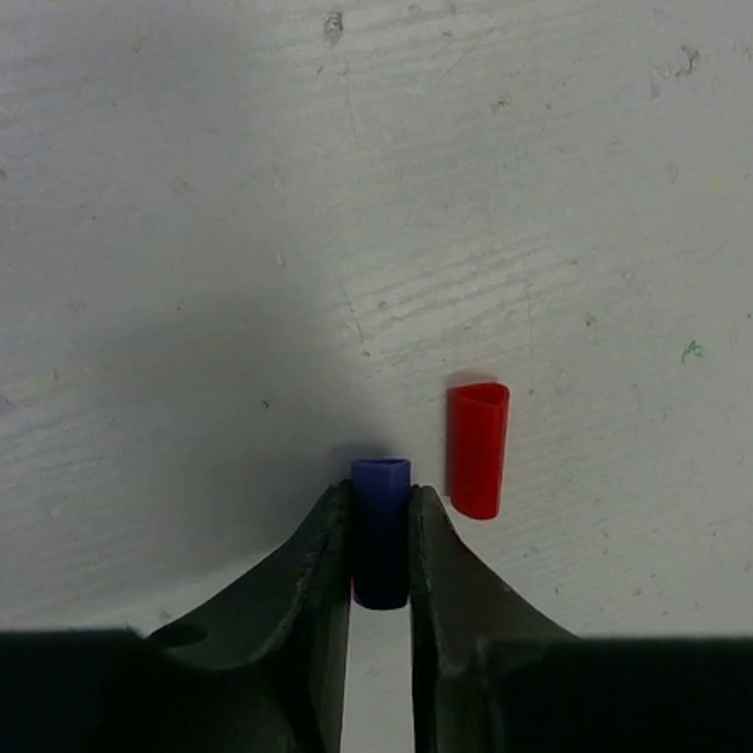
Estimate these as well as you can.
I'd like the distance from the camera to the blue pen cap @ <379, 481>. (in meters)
about 0.133m
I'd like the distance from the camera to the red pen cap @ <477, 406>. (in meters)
about 0.143m
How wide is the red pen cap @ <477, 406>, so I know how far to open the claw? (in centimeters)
about 1.2cm
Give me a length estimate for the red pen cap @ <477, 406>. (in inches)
about 1.2in
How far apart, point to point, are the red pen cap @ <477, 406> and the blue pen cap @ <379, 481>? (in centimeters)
about 2.7cm
